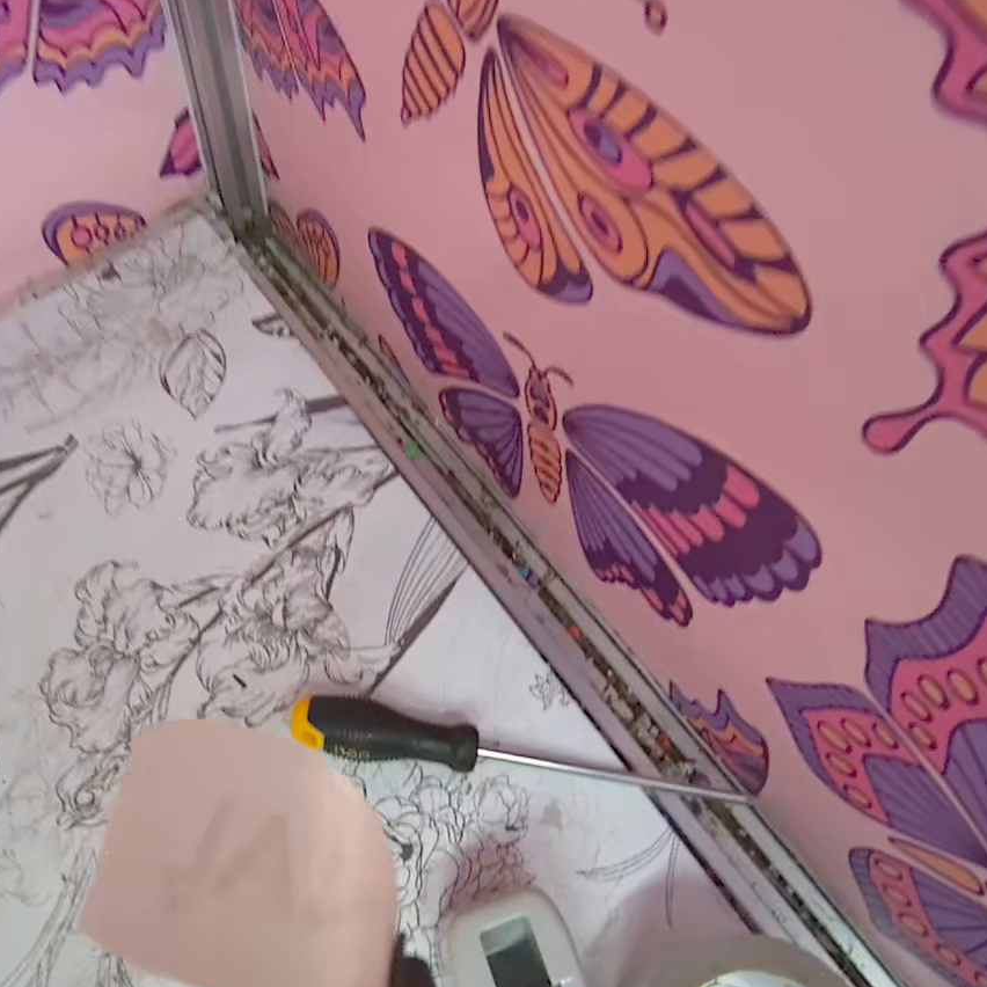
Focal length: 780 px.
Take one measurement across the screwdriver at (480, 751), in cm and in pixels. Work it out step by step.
True size ≈ 26.0 cm
Endpoints: (292, 716), (748, 801)
Size in pixels = √((748 − 292)² + (801 − 716)²) = 464 px
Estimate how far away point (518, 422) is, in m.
0.45
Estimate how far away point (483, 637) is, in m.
0.44
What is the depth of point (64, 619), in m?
0.46
